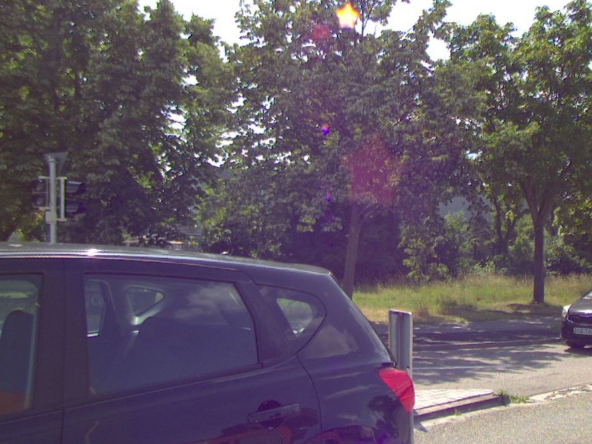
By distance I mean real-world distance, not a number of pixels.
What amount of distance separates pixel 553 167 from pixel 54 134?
16.5 meters

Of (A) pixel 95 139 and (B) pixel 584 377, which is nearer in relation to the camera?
(B) pixel 584 377

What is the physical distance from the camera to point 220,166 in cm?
1949

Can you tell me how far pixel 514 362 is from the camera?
36.5 ft

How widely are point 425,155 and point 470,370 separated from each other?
9107mm

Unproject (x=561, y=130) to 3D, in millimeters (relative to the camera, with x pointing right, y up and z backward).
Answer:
(9424, 3109, -23136)

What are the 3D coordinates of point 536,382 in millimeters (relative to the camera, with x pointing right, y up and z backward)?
(3340, -2138, -8856)

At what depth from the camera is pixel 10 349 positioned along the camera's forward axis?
325cm

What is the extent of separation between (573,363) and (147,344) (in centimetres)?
951

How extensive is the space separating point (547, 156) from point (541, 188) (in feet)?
11.0

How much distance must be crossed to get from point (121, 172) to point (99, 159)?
10.4ft

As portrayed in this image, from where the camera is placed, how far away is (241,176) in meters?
18.3

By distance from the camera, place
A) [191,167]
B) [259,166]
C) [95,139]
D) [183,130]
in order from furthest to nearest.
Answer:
[183,130] → [191,167] → [95,139] → [259,166]

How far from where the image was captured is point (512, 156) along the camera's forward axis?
21189 millimetres

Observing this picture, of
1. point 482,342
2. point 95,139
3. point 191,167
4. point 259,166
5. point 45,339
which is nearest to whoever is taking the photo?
point 45,339

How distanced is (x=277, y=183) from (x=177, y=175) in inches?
258

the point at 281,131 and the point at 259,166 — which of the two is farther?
the point at 281,131

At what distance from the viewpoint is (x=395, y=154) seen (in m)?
20.4

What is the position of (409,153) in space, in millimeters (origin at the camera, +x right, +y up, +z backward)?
(3163, 1809, -18241)

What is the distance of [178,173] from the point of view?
22544 millimetres

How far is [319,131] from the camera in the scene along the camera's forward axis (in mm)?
20773

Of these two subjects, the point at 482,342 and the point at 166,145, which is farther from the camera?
the point at 166,145

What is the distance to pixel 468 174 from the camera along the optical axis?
19096 mm
